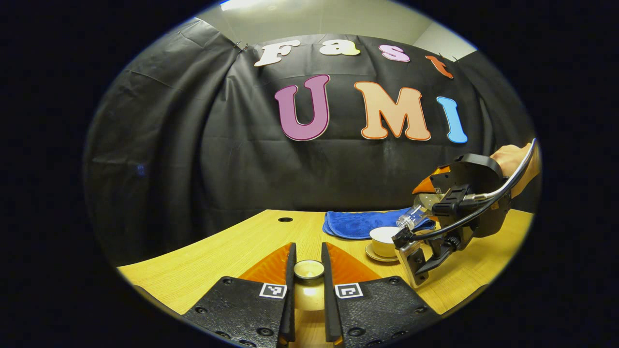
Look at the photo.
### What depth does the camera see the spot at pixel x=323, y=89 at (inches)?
19.7 inches.

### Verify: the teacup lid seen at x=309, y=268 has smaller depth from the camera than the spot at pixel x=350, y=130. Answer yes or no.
Yes.

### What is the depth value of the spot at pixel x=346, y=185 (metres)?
0.638 metres.

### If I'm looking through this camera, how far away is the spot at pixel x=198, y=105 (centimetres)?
50.7 centimetres.

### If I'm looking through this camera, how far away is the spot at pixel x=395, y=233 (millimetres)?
257 millimetres.

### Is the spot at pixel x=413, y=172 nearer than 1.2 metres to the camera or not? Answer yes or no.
Yes.

